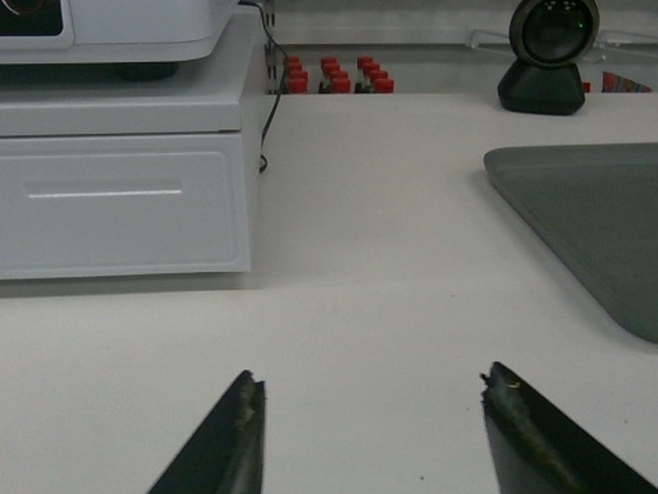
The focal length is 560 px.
[request] What is the depth value of the surface at (242, 298) in centimetres?
[reply] 31.5 centimeters.
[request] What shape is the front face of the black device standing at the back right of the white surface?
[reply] Round
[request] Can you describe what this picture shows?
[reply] Two dark gripper fingers reach over a white surface that holds a white drawer unit, a grey tray and a black device with a round face, with rows of red-topped items behind.
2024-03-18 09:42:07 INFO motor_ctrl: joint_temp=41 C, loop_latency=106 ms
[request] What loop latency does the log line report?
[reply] 106 ms
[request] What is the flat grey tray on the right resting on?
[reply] A white tabletop
[request] Find the distance between the spot at pixel (54, 200) and the camera. (Unit: centimetres)
[reply] 28.2 centimeters.
